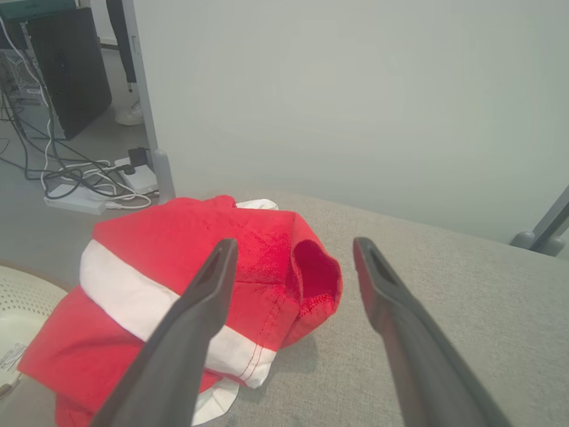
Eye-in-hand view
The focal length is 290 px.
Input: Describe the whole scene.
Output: A crumpled red and white garment lies on a grey surface between two dark gripper fingers, with part of a white perforated container at the left edge. A pale panel stands behind it, and cables, power strips and a dark box are visible in the upper left, along with part of a person's leg and shoe.
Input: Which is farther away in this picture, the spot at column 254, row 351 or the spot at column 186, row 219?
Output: the spot at column 186, row 219
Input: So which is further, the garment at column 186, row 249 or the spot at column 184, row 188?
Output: the spot at column 184, row 188
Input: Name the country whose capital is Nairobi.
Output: Kenya
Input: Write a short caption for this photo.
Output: Gripper over a red and white garment
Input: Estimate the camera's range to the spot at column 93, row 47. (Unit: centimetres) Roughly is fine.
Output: 158 cm
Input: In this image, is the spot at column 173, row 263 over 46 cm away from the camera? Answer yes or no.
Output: no
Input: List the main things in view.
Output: Red and white garment, gripper fingers, white perforated container, pale panel, cables, power strips, dark box
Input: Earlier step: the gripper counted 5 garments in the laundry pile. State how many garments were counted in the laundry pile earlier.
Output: 5 garments
